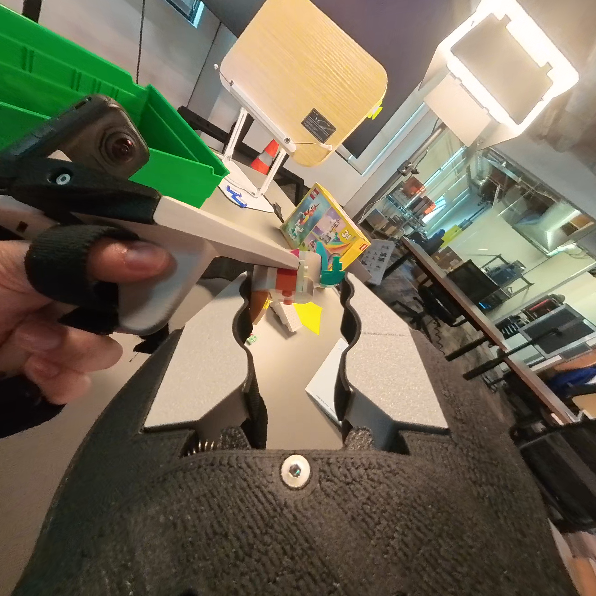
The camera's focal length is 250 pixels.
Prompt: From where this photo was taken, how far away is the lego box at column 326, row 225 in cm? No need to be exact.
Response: Approximately 53 centimetres

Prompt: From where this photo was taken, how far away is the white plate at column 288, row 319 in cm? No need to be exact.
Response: Approximately 38 centimetres

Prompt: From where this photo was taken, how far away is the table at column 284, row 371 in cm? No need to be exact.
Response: Approximately 33 centimetres

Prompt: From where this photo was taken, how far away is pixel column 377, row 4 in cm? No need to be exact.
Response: Approximately 136 centimetres

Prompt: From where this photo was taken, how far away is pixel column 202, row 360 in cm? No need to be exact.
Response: Approximately 8 centimetres

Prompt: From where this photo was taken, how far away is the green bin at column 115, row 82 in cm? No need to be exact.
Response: Approximately 36 centimetres

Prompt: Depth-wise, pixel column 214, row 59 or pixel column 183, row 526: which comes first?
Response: Pixel column 183, row 526

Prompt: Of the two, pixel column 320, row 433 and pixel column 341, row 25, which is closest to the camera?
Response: Pixel column 320, row 433

